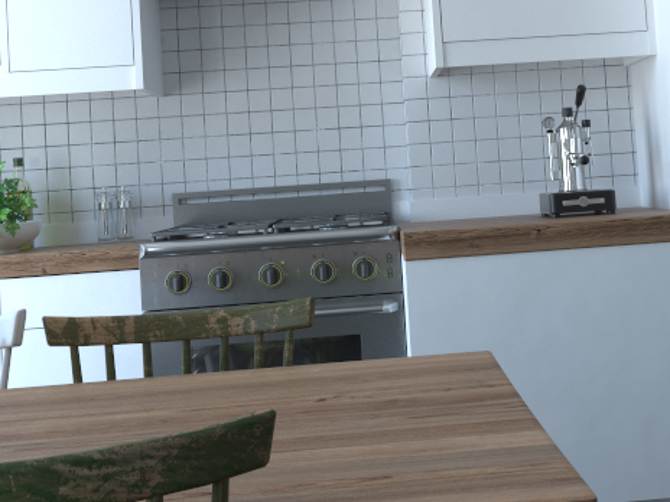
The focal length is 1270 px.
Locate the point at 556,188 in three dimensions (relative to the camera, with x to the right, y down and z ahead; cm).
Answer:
(70, -20, 400)

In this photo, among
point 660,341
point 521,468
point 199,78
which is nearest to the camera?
point 521,468

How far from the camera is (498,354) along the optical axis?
11.0 feet

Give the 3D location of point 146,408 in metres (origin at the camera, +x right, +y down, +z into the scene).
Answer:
(-0.27, 0.22, 1.93)

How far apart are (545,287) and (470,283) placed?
0.20 m

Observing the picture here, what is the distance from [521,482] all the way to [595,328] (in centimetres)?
211

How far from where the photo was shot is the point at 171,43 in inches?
163

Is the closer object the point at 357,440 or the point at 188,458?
the point at 188,458

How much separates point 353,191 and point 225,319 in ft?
6.21

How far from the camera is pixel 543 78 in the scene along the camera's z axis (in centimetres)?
398

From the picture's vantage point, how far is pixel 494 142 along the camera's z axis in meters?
4.00

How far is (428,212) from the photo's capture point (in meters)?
4.01

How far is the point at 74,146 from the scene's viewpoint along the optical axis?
13.7ft

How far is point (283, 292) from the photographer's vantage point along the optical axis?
139 inches

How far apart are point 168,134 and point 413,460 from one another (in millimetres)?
2864

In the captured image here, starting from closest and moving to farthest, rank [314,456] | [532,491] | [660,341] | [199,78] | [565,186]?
[532,491] → [314,456] → [660,341] → [565,186] → [199,78]

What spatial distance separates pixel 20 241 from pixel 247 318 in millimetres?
1735

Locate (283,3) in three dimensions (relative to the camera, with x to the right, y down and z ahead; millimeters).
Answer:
(-170, -807, 4133)

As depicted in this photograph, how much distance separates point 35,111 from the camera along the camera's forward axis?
417 centimetres

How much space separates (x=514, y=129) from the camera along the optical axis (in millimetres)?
3996

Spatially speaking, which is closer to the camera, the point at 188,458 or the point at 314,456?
the point at 188,458

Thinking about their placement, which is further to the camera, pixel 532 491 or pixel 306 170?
pixel 306 170

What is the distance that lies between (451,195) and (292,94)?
62 cm
